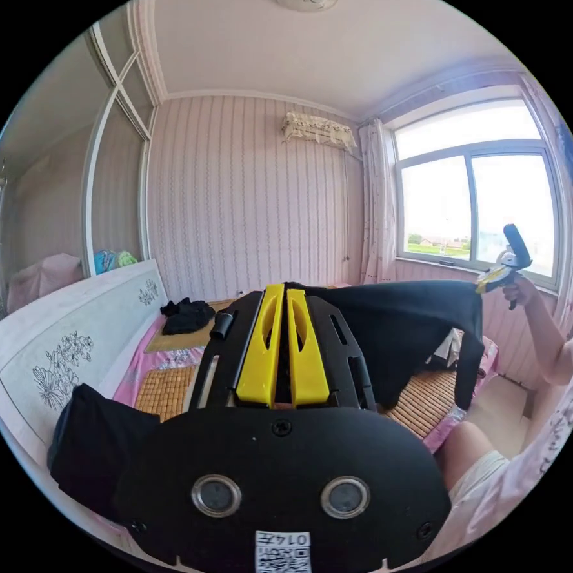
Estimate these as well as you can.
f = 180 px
What's the z-distance of the spot at (180,227) from the camera in meters? Use a full sentence.
The spot at (180,227) sits 1.99 meters from the camera.
is the spot at (335,131) more distant from the lens than the spot at (165,213)
yep
I'd like to know the distance between the spot at (281,195) and the spot at (319,204). I need it in meters. Use a full sentence.
The vector from the spot at (281,195) to the spot at (319,204) has a length of 0.60 meters.
At what distance from the camera does the spot at (246,272) appear in meters? Use a full sentence.
Relative to the camera, the spot at (246,272) sits at a depth of 2.44 meters.
